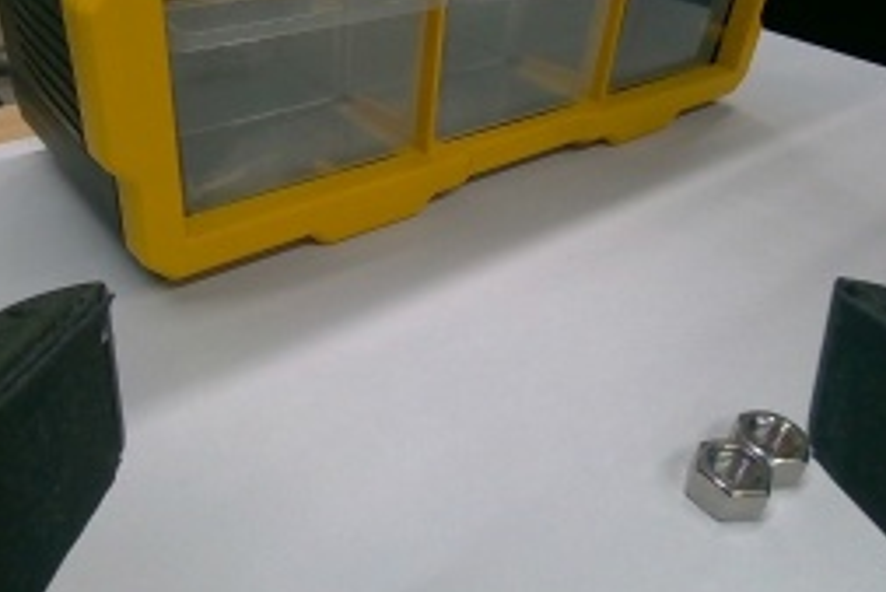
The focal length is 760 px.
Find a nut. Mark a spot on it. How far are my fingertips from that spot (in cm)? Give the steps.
Where the fingertips would meet: at (450, 317), depth ≈ 11.4 cm
Nut: at (726, 485), depth ≈ 21.2 cm
Ahead = object depth - fingertip depth = 21.2 - 11.4 = 9.8 cm
Right of the fingertips ≈ 8.6 cm
Down from the fingertips ≈ 5.4 cm
Straight-line distance = sqrt(ahead^2 + right^2 + down^2) = sqrt(9.8^2 + 8.6^2 + 5.4^2) = 14.1 cm
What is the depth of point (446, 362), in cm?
26.4
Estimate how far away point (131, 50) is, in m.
0.226
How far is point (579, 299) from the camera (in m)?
0.298
